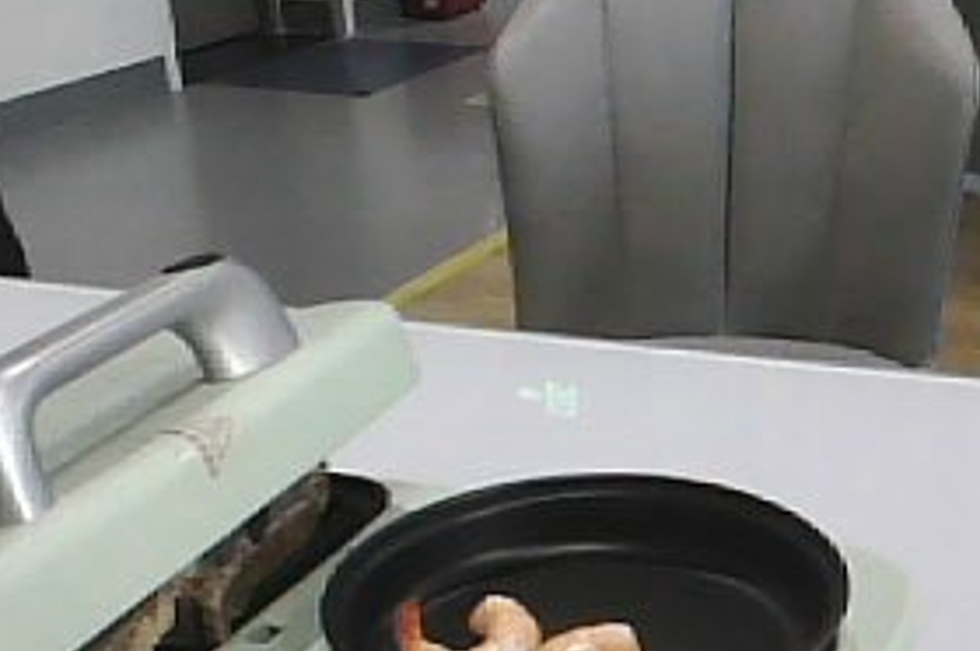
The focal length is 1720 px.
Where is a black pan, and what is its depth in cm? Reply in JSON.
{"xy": [726, 582], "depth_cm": 58.8}
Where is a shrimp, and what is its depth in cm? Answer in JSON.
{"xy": [509, 635], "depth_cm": 53.8}
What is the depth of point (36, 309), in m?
1.042
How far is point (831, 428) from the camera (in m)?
0.858
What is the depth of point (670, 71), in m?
1.787
